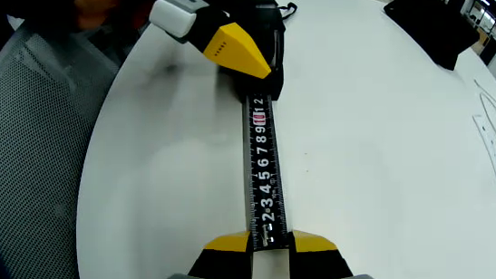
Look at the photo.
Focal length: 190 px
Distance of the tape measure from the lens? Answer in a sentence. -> I'd estimate 11.3 centimeters.
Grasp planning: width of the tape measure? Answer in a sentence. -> It measures about 2.2 centimeters.
